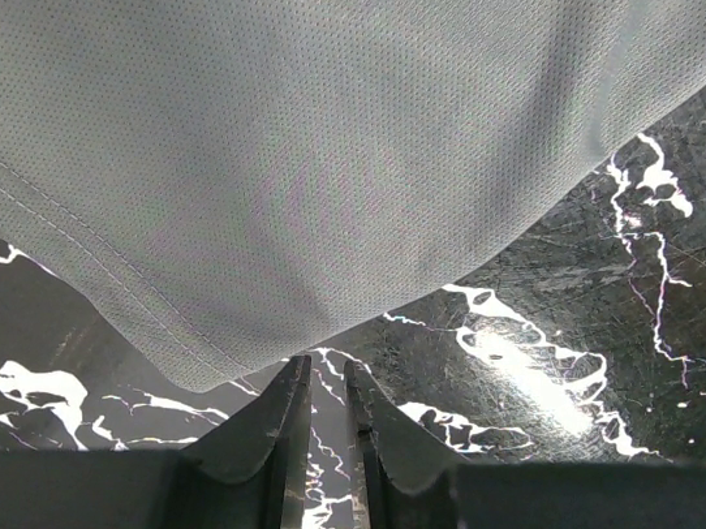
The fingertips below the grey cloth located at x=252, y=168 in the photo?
Yes.

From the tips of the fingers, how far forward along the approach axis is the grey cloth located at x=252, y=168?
0.045 m.

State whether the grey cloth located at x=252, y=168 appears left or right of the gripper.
Left.

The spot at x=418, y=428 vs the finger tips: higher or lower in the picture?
Lower.

